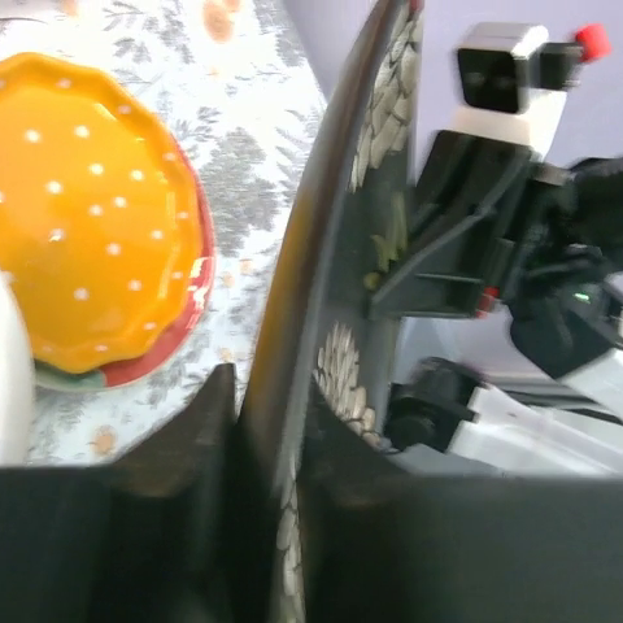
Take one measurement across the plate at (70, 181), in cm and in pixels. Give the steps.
Physical size: about 21.1 cm
Edges: (2, 62), (164, 358)
Size in the image = sqrt((164 - 2)^2 + (358 - 62)^2) = 337 px
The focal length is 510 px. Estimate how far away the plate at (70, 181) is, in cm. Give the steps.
Distance = focal length * physical size / size in the image = 510 * 21.1 / 337 = 31.9 cm
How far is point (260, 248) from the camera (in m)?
0.505
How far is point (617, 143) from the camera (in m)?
0.525
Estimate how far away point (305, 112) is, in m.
0.571
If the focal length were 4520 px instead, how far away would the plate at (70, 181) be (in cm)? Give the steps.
Distance = focal length * physical size / size in the image = 4520 * 21.1 / 337 = 283.0 cm
